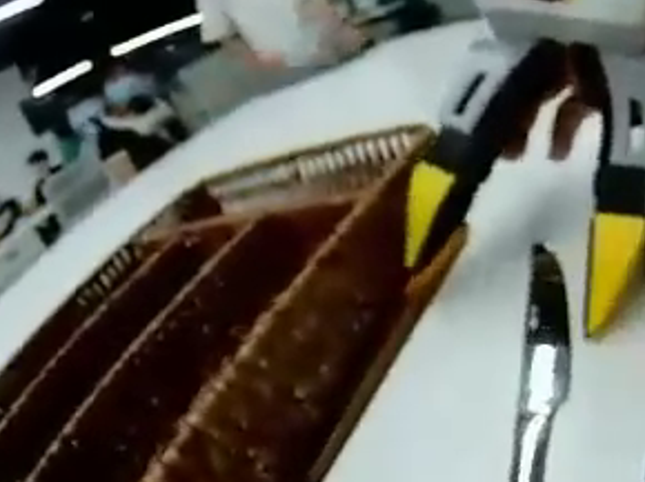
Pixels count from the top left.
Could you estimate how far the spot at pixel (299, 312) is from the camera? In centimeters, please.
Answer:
Approximately 17.3 cm.
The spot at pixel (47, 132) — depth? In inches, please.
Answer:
Approximately 122.9 in.
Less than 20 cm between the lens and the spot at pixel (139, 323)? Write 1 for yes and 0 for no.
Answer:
0
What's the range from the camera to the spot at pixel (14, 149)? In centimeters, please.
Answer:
Approximately 300.1 cm.
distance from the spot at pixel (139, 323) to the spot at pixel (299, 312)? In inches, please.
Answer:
Approximately 6.4 in.
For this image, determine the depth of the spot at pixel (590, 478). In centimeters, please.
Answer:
Approximately 11.1 cm.
